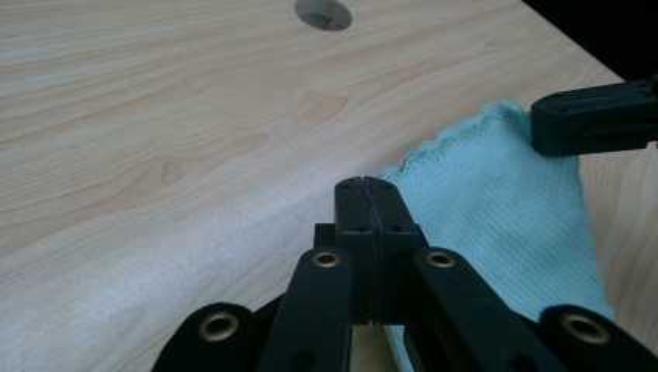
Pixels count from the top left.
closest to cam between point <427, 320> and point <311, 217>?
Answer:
point <427, 320>
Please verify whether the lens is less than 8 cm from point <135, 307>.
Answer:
no
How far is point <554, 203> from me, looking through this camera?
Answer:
15.1 cm
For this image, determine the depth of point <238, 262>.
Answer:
16.4 cm
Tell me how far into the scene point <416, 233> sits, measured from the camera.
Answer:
8.1 cm
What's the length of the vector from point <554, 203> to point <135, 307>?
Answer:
19.0 cm
